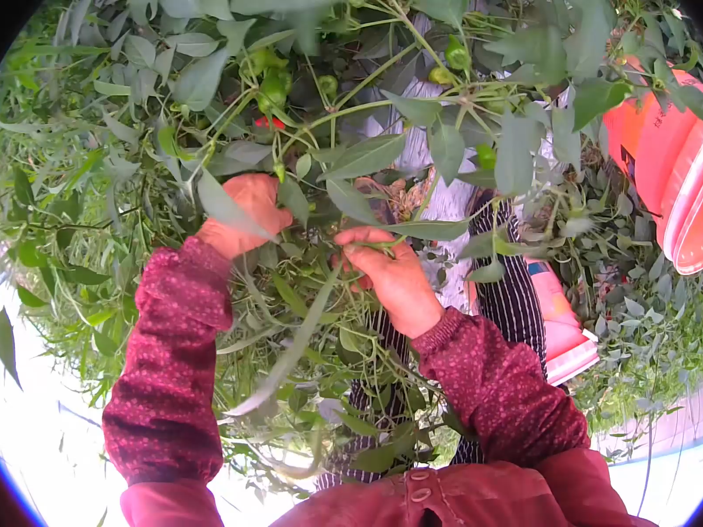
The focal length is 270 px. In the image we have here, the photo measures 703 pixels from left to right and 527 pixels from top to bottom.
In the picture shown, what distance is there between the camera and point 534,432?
0.176 m

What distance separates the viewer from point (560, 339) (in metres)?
0.456

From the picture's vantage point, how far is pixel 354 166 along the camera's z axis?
14.1cm

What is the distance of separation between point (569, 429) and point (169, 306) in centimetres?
38.4

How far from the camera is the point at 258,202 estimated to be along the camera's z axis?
253mm

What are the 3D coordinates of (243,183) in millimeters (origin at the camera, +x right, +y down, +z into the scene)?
(-112, -82, 255)

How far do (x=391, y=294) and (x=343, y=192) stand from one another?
0.339 feet

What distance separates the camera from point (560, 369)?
40.3 centimetres

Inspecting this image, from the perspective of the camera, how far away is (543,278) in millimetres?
541

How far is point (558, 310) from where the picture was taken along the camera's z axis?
1.560ft

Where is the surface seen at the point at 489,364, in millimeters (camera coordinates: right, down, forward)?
(127, 94, 215)

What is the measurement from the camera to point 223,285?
23.6cm

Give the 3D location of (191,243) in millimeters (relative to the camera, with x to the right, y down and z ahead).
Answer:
(-146, -19, 216)

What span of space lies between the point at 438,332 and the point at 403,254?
0.268 feet

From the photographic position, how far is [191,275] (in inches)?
7.90
